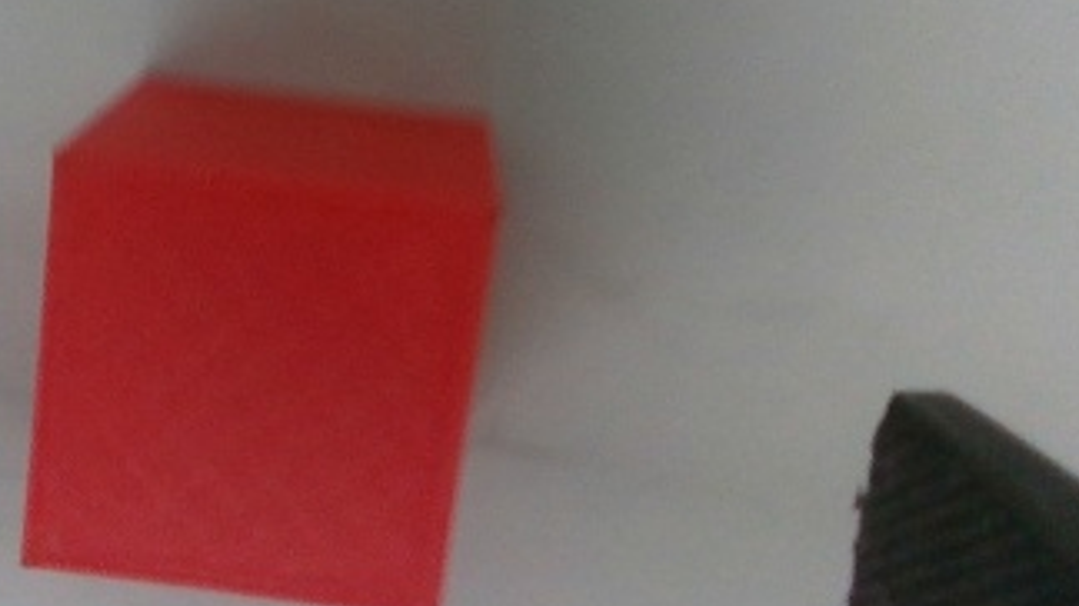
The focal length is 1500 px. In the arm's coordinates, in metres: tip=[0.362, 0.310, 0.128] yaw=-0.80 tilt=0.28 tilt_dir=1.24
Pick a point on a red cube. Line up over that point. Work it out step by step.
Red cube: pixel (261, 331)
Going straight down, the gripper lands at: (434, 346)
Offset right in the image ≈ -0.018 m
Offset up in the image ≈ 0.001 m
Image right, in the arm's axes = (cos(yaw), sin(yaw)) = (cos(-0.80), sin(-0.80)) = (0.697, -0.717)
Image up, in the arm's axes = (-sin(yaw), cos(yaw)) = (0.717, 0.697)
Move = offset right × image right + offset up × image up = -0.018 × (0.697, -0.717) + 0.001 × (0.717, 0.697) = (-0.012, 0.014) m
New position = tip + move = (0.362, 0.310) + (-0.012, 0.014) = (0.350, 0.324) m
Distance to move = √((-0.012)² + 0.014²) = 0.018 m
Lined up already (within 0.02 m)? 0.018 < 0.02, so yes
